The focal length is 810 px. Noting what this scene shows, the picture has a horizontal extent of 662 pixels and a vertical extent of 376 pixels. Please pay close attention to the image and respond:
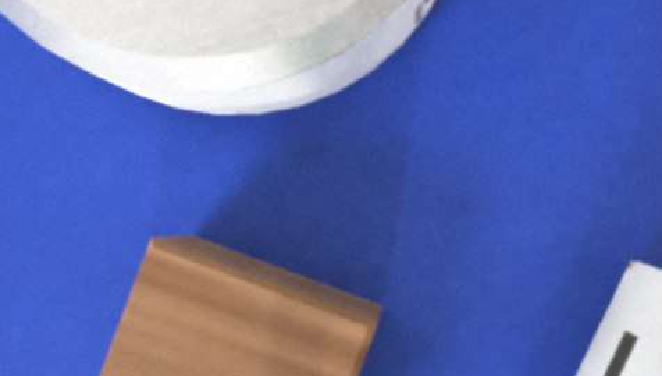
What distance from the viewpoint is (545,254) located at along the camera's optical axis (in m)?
0.150

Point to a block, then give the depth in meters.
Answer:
(234, 362), 0.129 meters

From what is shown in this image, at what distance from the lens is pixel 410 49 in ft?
0.504

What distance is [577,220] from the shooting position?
149 mm

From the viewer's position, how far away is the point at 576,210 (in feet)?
0.490

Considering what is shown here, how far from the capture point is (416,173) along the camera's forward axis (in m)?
0.153

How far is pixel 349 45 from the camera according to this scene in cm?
12.3

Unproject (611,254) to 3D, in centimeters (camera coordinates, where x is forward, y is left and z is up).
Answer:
(14.8, -5.3, -1.2)

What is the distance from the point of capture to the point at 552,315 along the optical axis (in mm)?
149

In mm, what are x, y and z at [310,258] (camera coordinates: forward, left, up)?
(154, 4, -13)

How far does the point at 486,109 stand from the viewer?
152 millimetres
